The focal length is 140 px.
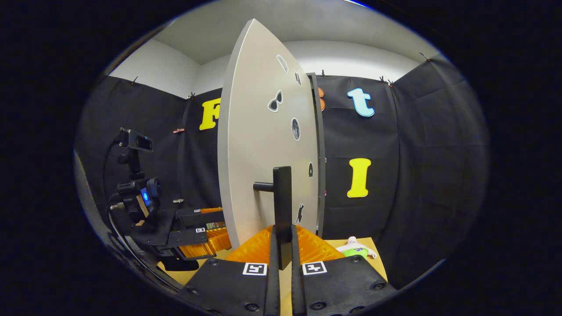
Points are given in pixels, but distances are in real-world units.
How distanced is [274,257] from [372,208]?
1114mm

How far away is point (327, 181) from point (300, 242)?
88.8cm

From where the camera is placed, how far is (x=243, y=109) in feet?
0.45

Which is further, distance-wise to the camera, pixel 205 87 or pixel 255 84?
pixel 205 87

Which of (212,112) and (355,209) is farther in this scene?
(212,112)

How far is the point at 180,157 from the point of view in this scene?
3.628ft

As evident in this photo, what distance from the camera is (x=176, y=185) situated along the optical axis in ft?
3.46

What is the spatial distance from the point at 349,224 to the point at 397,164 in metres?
0.64

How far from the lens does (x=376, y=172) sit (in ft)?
2.82

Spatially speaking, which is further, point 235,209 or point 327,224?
point 327,224

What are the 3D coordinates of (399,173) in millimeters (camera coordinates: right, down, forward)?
(903, 106, 805)

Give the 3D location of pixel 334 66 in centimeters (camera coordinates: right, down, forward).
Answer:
(48.4, -98.9, 94.7)

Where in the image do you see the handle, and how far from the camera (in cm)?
[282,206], 12.1 cm

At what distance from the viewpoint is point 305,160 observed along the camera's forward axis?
0.32m

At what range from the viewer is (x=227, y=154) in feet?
0.39

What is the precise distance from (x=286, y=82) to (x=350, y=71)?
3.845ft

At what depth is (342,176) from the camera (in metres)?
0.91

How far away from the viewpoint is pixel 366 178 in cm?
87.8
